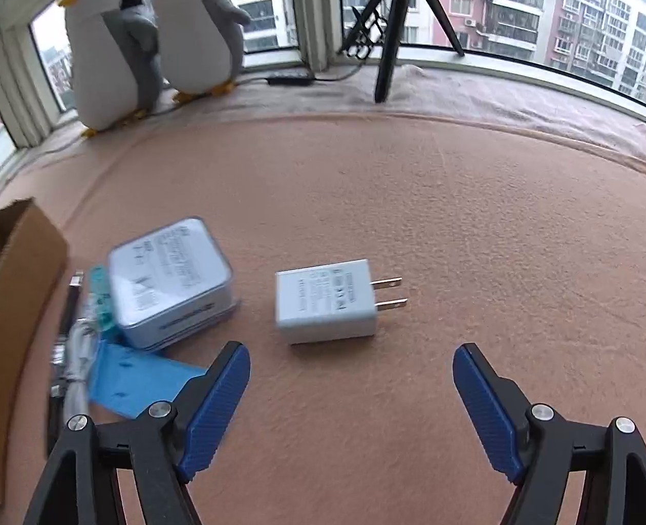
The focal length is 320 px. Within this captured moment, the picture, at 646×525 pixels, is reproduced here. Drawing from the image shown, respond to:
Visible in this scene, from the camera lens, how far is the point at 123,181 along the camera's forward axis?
28.3 centimetres

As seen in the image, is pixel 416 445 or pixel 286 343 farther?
pixel 286 343

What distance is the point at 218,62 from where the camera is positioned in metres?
0.347

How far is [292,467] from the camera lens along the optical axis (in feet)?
0.401

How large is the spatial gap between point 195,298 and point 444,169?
0.202 metres

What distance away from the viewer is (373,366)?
14.8 cm

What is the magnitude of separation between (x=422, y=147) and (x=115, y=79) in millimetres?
441

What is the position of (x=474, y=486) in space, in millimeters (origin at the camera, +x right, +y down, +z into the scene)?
(66, 102, 104)

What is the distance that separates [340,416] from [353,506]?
4.5 centimetres

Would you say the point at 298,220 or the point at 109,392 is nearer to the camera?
the point at 109,392

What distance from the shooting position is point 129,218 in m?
0.241

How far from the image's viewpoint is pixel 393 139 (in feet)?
0.863

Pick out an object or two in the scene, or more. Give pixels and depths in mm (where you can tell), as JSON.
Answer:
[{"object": "white cable", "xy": [77, 357]}, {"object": "blue phone stand", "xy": [136, 379], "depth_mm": 138}, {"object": "square tin", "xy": [169, 282], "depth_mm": 153}, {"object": "white charger plug", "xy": [326, 300], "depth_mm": 147}]

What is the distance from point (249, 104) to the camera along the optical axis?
34.7cm

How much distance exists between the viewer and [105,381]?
13.4cm

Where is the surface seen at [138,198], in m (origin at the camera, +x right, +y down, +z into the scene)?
(-0.175, -0.059, 0.257)

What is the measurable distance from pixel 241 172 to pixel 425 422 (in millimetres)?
228

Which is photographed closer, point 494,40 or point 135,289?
point 135,289
